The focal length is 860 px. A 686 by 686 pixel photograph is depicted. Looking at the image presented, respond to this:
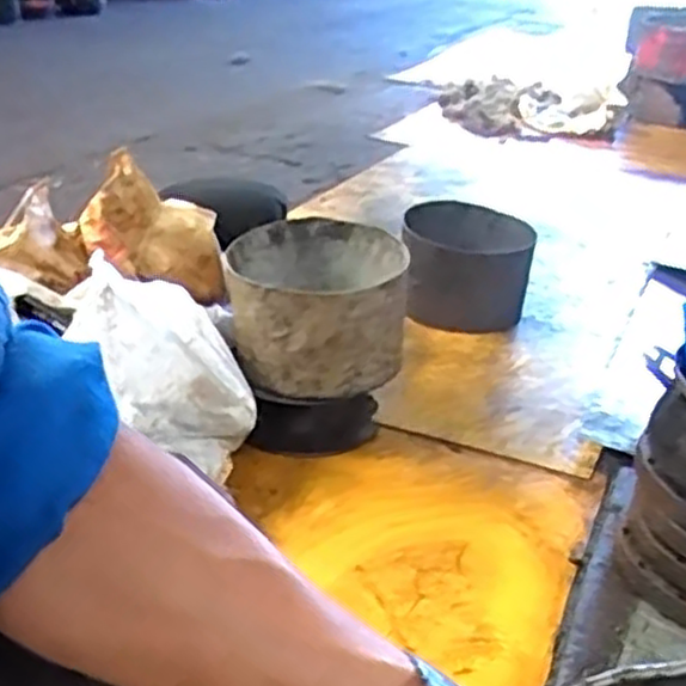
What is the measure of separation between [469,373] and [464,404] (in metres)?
0.11

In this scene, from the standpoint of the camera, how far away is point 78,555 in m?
0.33

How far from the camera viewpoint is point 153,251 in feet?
4.67

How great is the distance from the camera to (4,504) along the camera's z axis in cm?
30.9

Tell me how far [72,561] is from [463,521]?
983 millimetres

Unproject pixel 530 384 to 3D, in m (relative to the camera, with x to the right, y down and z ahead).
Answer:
(0.356, 0.080, 1.631)

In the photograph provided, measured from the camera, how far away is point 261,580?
0.35 metres

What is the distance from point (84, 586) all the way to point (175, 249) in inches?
45.17

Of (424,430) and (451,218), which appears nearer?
(424,430)

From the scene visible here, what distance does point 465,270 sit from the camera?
5.846ft

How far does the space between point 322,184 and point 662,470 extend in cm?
166.2

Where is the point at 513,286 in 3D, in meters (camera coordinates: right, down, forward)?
(0.350, -0.112, 1.784)

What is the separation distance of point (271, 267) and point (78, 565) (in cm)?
116.4

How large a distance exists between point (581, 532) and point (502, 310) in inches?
26.01

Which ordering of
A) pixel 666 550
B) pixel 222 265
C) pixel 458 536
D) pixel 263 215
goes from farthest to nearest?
1. pixel 263 215
2. pixel 222 265
3. pixel 458 536
4. pixel 666 550

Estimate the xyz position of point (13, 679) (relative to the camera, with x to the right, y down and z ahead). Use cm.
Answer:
(-14.9, 15.1, 37.4)

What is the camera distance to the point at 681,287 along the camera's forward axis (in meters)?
1.96

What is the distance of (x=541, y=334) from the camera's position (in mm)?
1823

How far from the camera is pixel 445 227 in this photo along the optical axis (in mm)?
1816

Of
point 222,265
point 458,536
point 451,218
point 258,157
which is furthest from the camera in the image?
point 258,157

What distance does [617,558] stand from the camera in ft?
3.64

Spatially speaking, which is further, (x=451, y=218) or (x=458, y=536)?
(x=451, y=218)

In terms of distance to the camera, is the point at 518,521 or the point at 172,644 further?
the point at 518,521
